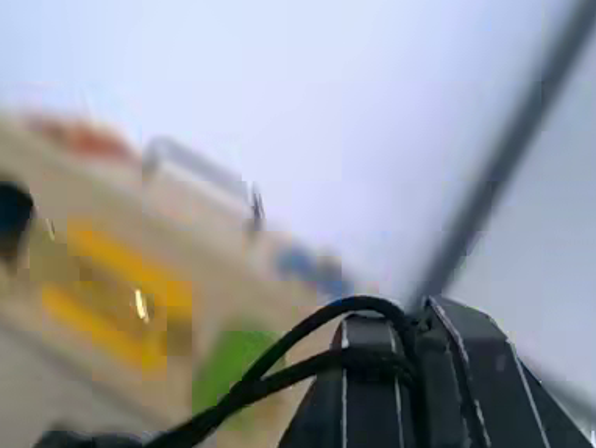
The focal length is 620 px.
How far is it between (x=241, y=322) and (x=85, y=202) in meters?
0.128

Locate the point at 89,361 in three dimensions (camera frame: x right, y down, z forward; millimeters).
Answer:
(-138, 92, 413)

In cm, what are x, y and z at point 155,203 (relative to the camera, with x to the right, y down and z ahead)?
(-9.1, -1.2, 40.4)

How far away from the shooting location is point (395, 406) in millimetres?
68

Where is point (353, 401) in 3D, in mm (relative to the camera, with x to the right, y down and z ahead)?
(6, 20, 68)

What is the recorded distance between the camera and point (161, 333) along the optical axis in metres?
0.394

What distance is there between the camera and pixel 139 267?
39.5 cm

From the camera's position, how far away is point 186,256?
0.384 m

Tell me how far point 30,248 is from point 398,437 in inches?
15.67

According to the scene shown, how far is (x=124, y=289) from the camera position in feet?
1.310

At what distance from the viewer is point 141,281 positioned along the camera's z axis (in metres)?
0.395

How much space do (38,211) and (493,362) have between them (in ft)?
1.287

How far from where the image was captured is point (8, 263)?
42.1 cm

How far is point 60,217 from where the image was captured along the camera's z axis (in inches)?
16.06

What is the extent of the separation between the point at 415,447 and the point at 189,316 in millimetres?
333

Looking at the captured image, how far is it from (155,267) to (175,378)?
0.237ft

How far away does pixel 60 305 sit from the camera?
0.414 meters

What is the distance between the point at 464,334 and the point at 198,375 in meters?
0.332
